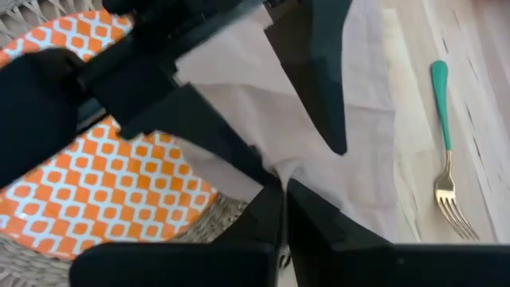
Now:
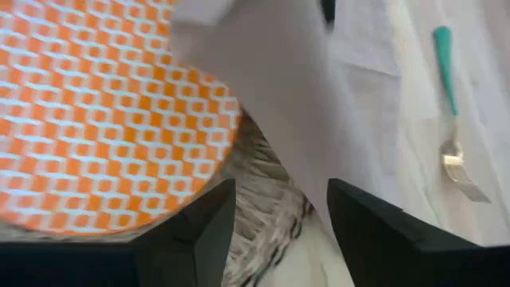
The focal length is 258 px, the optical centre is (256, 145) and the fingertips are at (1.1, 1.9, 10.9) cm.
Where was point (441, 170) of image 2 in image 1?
[433, 203]
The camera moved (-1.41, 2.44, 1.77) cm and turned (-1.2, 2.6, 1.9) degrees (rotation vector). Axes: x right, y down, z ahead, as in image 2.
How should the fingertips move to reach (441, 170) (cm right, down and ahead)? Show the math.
Match in image 1: (433, 203)
Lens distortion: small
Without the rotation = (433, 203) rotated by (1.2, -2.6, -1.9) degrees = (417, 190)
Disparity in x = 417 − 441 = -24 px
Pixels from centre = 417 − 256 = 161 px
Depth = (focal length × move right − pixels from centre × move ahead) / disparity = (258 × (-1.41) − 161 × 1.77) / (-24) = (-363.78 − 284.97) / (-24) = -648.75 / (-24) = 27.0 cm
Right of the camera ≈ 19.7 cm
Down from the camera ≈ 2.7 cm
Offset = (right, down, depth) − fingertips = (19.7, 2.7, 27.0) − (1.1, 1.9, 10.9) = (18.6, 0.8, 16.1) cm
Would closing now pinch that exact spot? no
